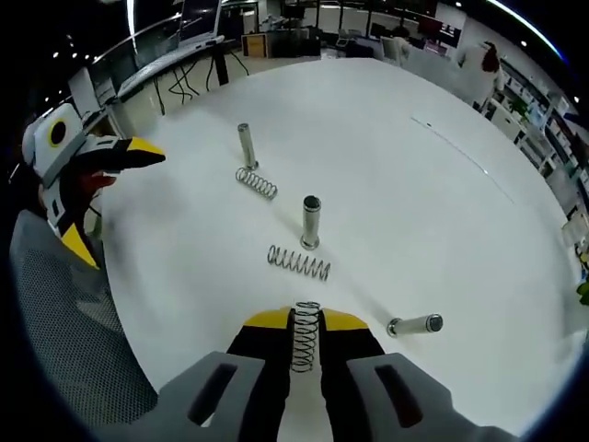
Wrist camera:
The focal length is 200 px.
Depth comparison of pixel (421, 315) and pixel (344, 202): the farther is pixel (344, 202).
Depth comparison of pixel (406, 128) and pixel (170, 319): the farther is pixel (406, 128).
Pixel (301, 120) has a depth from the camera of 28.1 cm.
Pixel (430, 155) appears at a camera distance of 24.9 cm.
